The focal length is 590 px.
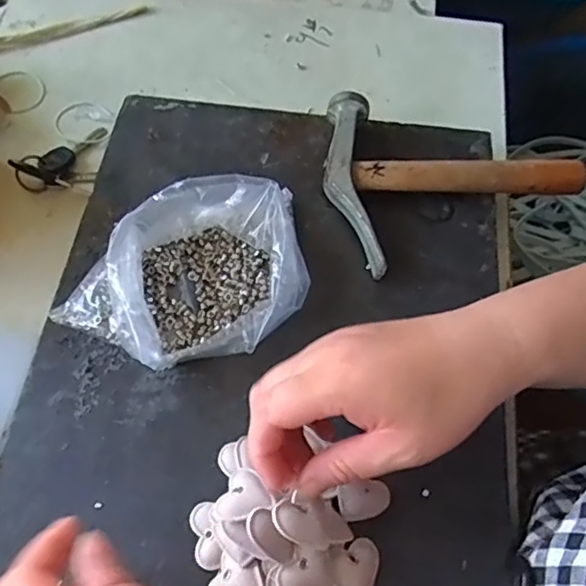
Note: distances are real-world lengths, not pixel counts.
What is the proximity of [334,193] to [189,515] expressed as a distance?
23.4 cm

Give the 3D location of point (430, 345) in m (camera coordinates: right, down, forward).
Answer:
(0.062, 0.024, 0.274)

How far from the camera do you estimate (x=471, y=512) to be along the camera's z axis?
34.1cm

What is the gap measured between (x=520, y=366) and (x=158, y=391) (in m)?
0.207

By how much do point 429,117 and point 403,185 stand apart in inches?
4.78

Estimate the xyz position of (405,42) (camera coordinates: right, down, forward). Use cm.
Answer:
(10.1, -22.9, 55.6)

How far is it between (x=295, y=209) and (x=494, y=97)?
0.718ft

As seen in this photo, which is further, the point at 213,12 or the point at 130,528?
the point at 213,12

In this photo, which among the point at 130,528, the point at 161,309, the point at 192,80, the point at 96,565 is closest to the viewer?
the point at 96,565

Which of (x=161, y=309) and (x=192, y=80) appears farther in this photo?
(x=192, y=80)

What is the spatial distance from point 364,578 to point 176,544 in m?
0.104

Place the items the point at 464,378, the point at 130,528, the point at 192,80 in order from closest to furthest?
the point at 464,378 → the point at 130,528 → the point at 192,80

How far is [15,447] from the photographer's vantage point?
0.339m

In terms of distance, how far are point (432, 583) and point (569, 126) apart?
2.142ft

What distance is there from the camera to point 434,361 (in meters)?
0.269

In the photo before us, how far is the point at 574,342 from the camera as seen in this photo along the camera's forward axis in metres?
0.298

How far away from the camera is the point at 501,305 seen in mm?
306

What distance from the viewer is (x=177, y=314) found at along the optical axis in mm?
383

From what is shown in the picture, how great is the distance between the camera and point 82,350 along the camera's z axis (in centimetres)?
37.1

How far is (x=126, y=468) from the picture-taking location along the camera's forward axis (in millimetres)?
339

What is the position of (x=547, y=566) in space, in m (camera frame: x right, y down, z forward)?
(0.109, 0.118, 0.263)

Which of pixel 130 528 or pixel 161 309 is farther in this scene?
pixel 161 309

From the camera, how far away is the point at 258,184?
384mm
